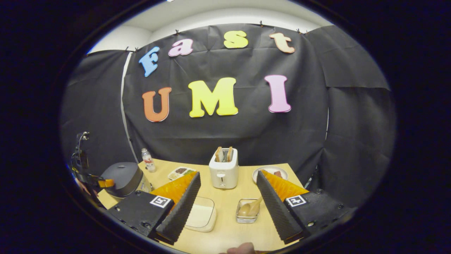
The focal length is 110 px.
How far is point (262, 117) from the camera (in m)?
0.746
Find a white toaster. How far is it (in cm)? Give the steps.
Pixel: (223, 169)
Opposite edges: (209, 170), (238, 167)
Apparent span = sqrt((238 - 209)**2 + (170 - 167)**2) = 29 px
Physical span ~ 12.9 cm
Depth = focal length * physical span / apparent span = 110 * 12.9 / 29 = 48.9 cm
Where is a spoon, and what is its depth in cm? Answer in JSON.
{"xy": [248, 211], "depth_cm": 27.5}
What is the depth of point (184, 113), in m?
0.800
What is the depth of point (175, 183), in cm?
10.5
